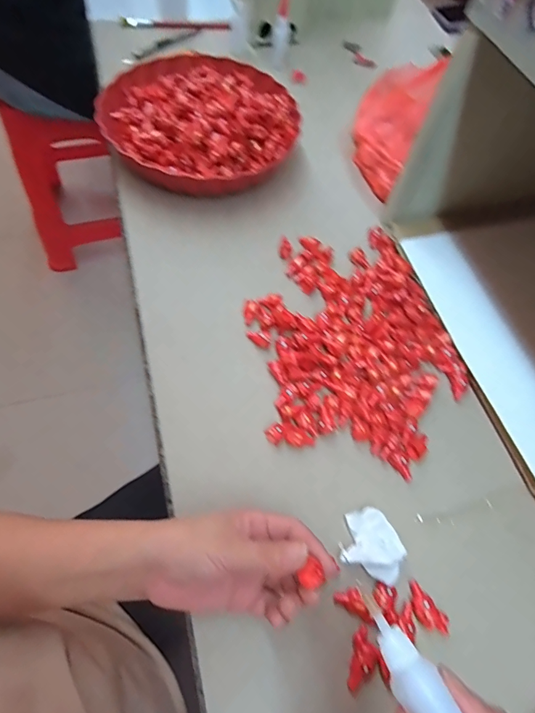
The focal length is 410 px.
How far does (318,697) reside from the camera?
0.952 feet

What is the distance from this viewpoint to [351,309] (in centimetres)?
43.3

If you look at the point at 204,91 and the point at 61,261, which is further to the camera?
the point at 61,261

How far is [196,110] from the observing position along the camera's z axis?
49.1 centimetres

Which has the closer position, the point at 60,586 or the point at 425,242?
the point at 60,586

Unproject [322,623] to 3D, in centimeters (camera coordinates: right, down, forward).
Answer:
(4.2, 20.4, 31.0)

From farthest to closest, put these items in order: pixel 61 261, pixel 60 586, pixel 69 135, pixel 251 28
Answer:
pixel 61 261 > pixel 69 135 > pixel 251 28 > pixel 60 586

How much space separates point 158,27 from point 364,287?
62.9 cm

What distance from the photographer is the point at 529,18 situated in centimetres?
28.3

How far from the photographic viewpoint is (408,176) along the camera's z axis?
451 millimetres

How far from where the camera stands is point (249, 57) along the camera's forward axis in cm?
69.5

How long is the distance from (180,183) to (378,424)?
0.346 meters

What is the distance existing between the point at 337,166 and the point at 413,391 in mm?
339

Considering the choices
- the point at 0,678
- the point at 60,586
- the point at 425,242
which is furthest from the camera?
the point at 425,242

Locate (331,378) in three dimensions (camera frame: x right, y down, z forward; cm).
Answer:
(6.2, 2.1, 39.2)

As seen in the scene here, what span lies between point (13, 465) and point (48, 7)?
44.04 inches

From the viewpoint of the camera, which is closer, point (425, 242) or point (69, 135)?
point (425, 242)

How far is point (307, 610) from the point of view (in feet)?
1.032

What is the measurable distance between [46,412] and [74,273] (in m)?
0.506

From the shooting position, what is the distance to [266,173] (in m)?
0.498

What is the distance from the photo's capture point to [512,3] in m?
0.292

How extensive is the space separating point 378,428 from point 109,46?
770 millimetres

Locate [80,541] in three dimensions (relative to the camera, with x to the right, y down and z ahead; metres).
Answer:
(-0.137, 0.136, 0.298)
